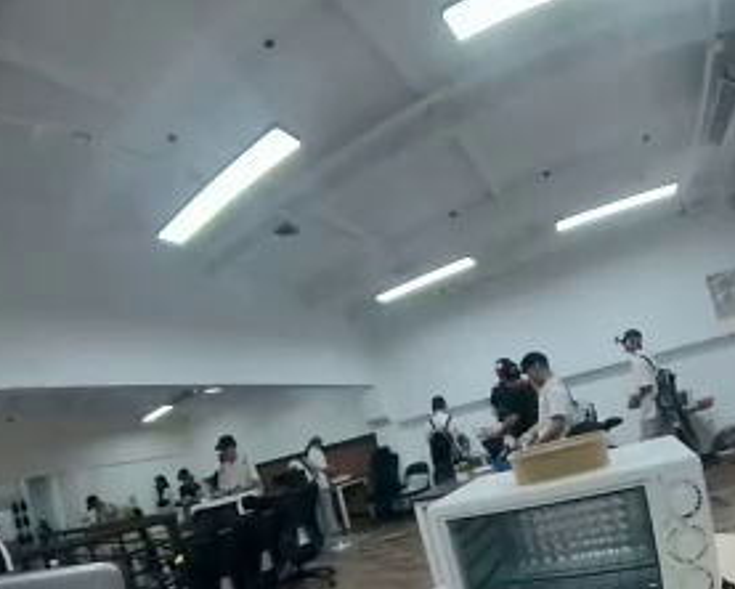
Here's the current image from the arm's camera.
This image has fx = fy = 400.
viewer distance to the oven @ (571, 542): 2.0 ft.
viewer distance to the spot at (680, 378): 11.5 ft.
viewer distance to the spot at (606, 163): 11.8 ft.
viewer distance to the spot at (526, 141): 10.9 ft.
